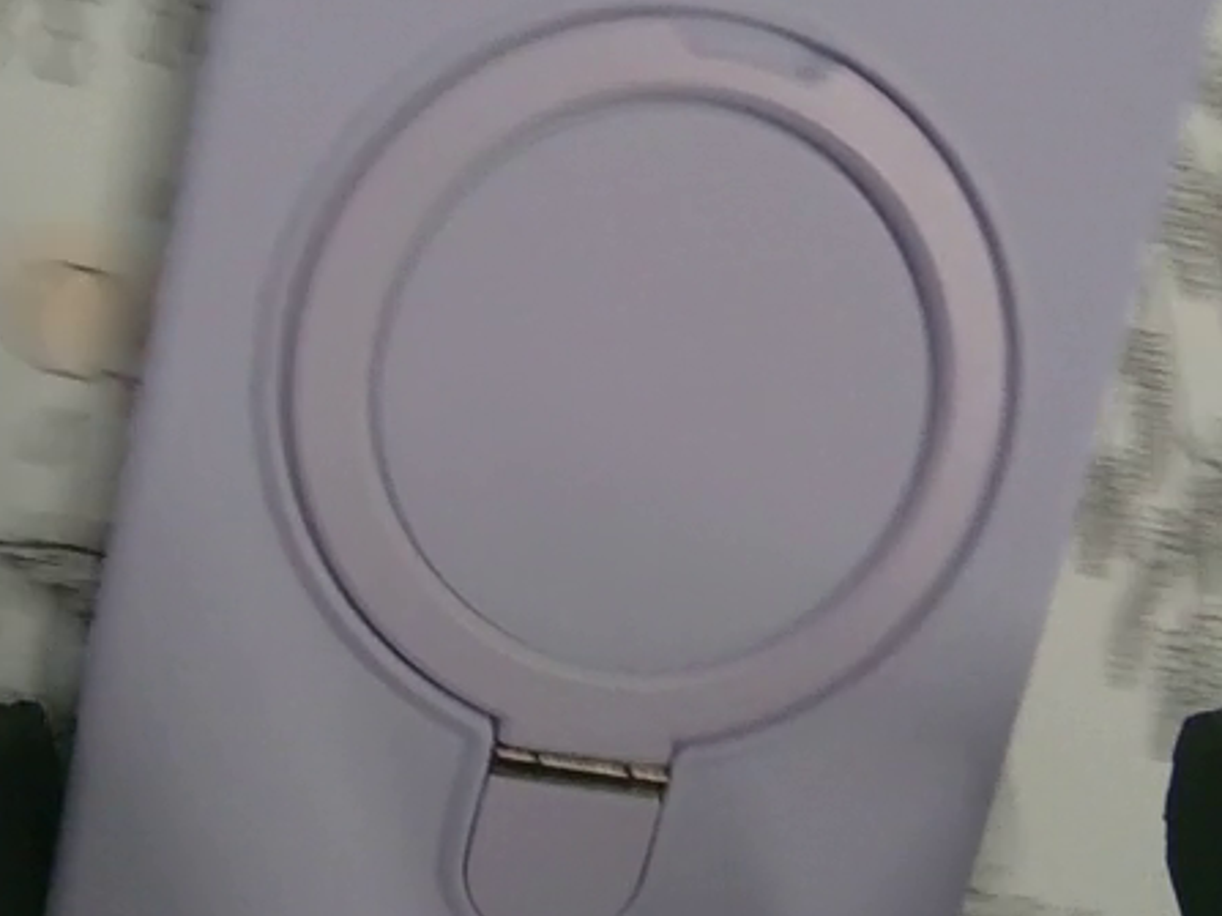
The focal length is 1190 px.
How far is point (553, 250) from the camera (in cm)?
8.8
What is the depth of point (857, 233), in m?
0.091
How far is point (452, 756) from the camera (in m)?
0.091
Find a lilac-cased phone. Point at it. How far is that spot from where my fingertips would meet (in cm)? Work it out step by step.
Where the fingertips would meet: at (621, 772), depth ~ 9.5 cm
Lilac-cased phone: at (665, 375), depth ~ 9.1 cm
Ahead = object depth - fingertip depth = 9.1 - 9.5 = -0.4 cm
Right of the fingertips ~ 0.3 cm
Down from the fingertips ~ -3.2 cm
Total distance = sqrt(ahead**2 + right**2 + down**2) = sqrt((-0.4)**2 + 0.3**2 + (-3.2)**2) = 3.2 cm
